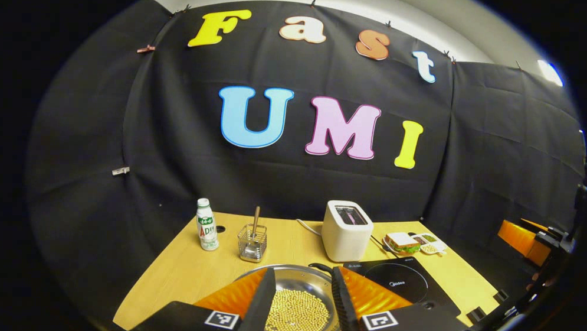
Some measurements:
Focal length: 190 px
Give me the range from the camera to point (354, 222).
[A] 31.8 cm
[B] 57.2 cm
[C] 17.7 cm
B

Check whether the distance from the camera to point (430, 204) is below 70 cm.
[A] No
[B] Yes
A

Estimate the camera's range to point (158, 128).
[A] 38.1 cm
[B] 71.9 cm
B

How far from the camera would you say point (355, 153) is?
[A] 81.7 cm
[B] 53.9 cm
A

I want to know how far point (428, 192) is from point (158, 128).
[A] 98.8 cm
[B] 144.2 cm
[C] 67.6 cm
B

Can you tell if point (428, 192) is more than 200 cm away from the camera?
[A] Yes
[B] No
B

